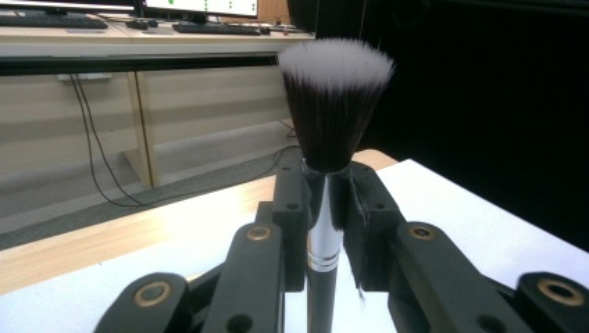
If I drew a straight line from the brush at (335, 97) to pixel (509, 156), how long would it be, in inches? It's about 44.4 inches.
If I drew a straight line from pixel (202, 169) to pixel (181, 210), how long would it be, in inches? It's about 52.5 inches.
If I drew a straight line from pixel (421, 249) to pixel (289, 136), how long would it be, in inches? It's about 84.8 inches.
